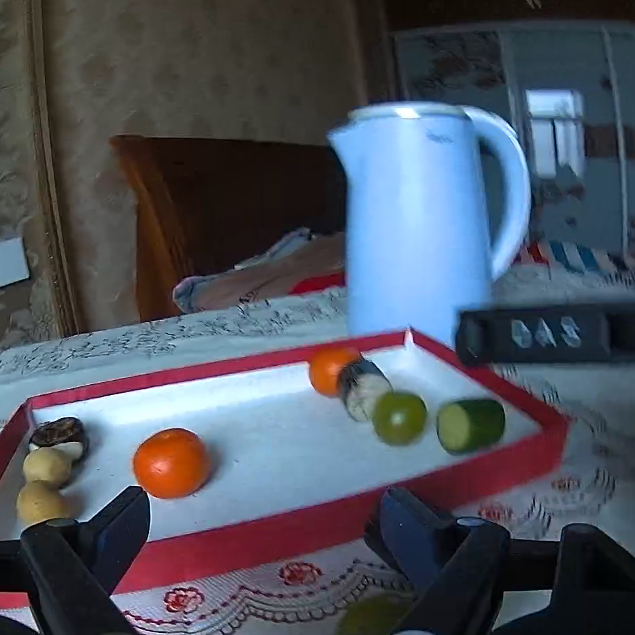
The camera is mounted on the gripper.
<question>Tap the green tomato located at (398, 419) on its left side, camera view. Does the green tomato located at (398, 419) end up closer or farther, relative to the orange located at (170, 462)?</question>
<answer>farther</answer>
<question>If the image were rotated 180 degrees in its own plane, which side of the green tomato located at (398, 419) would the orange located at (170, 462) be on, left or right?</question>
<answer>right</answer>
